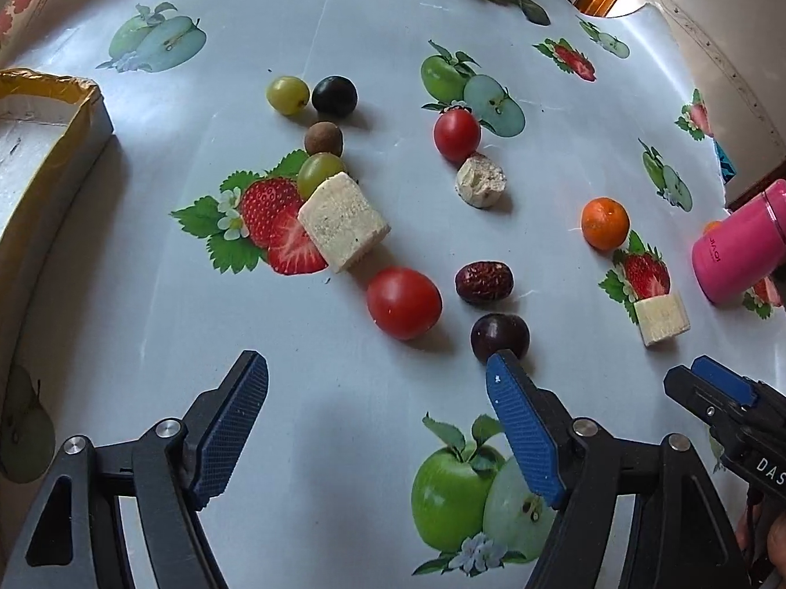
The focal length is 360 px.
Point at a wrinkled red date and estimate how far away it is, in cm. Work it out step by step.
Location: (483, 279)
Opposite edges: (475, 261), (492, 302)
Size in the image = sqrt((492 - 475)**2 + (302 - 261)**2) = 44 px
Actual size ~ 2.2 cm
Distance from the camera = focal length * actual size / size in the image = 360 * 2.2 / 44 = 18.0 cm
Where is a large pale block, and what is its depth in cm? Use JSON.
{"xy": [345, 220], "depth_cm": 14.8}
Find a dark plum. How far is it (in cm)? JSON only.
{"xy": [498, 338], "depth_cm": 15.0}
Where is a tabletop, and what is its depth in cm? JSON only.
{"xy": [335, 25], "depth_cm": 23.3}
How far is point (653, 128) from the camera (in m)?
0.325
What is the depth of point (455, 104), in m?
0.239
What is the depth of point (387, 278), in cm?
14.8
